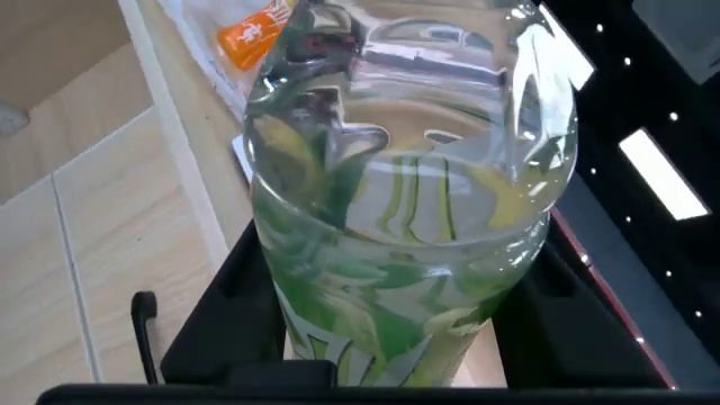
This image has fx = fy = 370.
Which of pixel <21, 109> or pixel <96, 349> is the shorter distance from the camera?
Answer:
Pixel <96, 349>.
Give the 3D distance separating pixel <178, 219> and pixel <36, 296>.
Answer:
163 mm.
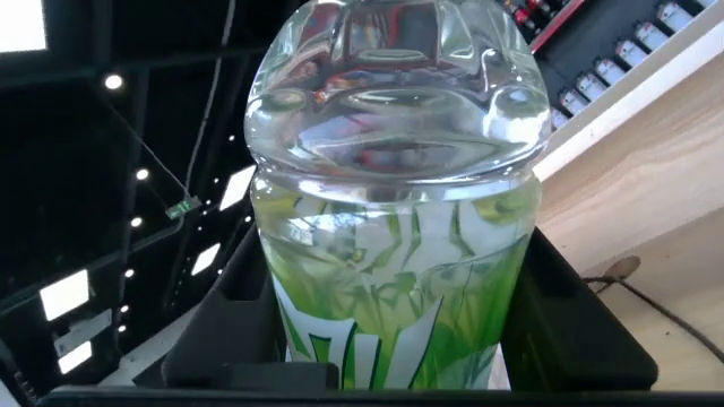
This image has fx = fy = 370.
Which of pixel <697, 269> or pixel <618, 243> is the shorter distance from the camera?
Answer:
Pixel <697, 269>.
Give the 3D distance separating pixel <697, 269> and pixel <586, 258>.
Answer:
128 mm.
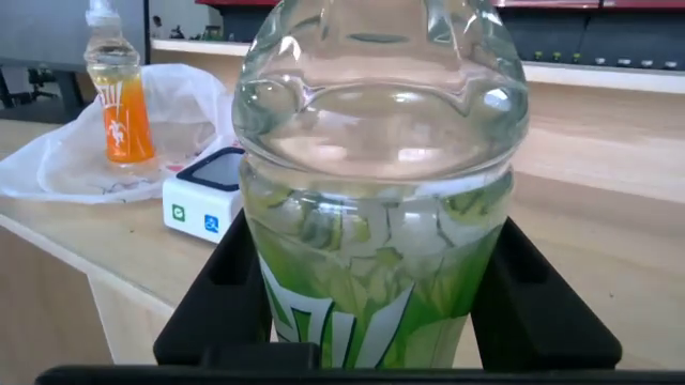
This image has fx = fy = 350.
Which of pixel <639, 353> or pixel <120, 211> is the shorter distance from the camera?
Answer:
Pixel <639, 353>.
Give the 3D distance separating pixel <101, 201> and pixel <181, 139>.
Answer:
260 mm.
